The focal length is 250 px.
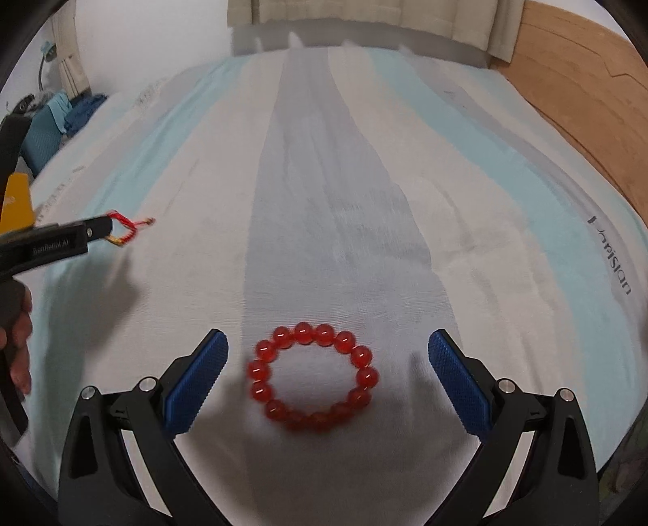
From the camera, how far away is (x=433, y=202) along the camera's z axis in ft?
0.759

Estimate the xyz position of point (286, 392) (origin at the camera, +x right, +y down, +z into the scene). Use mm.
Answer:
(-27, 77, 133)

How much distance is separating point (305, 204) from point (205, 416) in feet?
0.622

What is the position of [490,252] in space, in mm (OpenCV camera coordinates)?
(147, -10, 197)

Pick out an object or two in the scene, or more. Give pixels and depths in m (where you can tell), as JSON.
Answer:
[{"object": "sheet", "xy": [344, 202], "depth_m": 0.225}, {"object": "beige curtain", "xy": [364, 9]}, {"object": "red bead bracelet", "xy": [314, 376]}, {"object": "wooden headboard", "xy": [587, 93]}]

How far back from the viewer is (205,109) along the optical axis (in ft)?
1.364

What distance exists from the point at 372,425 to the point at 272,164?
0.878 ft

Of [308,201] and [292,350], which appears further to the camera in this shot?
[308,201]

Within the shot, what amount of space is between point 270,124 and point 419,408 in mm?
405

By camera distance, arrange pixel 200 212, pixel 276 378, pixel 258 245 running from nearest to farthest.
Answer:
pixel 276 378 < pixel 258 245 < pixel 200 212

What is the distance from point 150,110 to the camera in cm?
48.0

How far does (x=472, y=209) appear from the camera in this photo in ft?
0.751

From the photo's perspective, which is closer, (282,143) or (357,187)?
(357,187)

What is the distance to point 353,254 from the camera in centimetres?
19.1

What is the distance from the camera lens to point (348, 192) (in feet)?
0.767

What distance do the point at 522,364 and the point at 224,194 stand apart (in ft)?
1.014

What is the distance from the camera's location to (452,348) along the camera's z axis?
9.3 centimetres

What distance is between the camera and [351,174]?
0.830 feet
